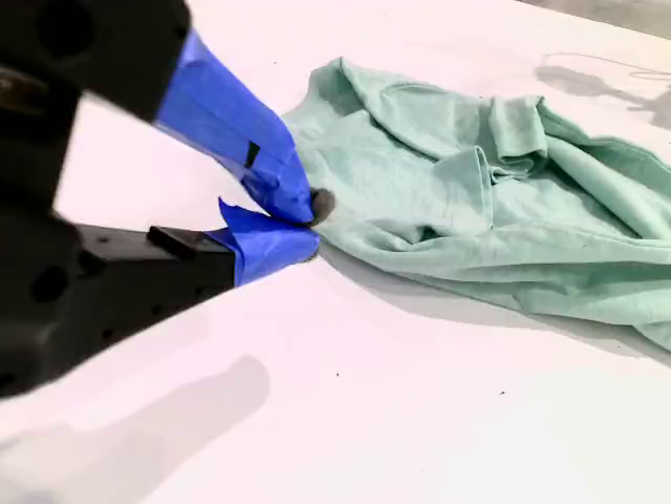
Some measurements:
1. Find the real distance, not the image one, between the surface at (254, 331) and the surface at (326, 441).
4.6 centimeters
2. Which of the surface at (329, 252) and the surface at (485, 376) is at the front, depth-wise?
the surface at (485, 376)
3. Looking from the camera, how much further away is the surface at (73, 164) than the surface at (326, 441)?
9.7 centimeters
4. Tell me the distance from the viewpoint to the surface at (114, 212).
19.6 centimeters
